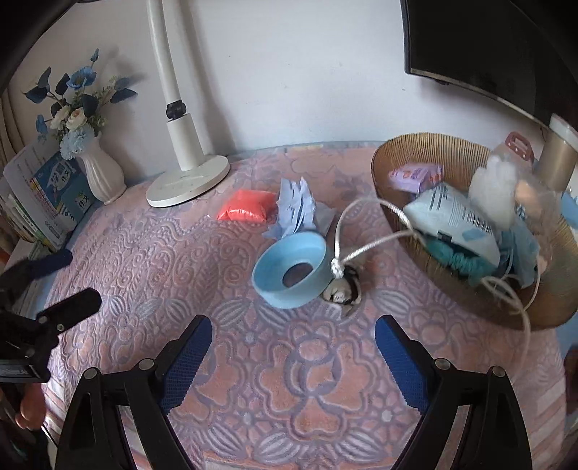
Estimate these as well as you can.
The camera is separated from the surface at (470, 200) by 14.3 centimeters.
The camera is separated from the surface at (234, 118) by 35.3 centimeters.
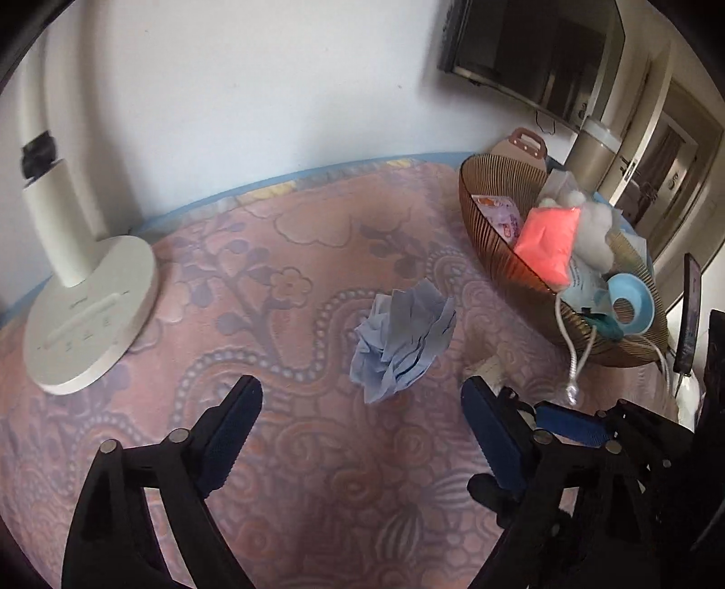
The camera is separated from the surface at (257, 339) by 16.2 centimeters.
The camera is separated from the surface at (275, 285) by 18.7 centimeters.
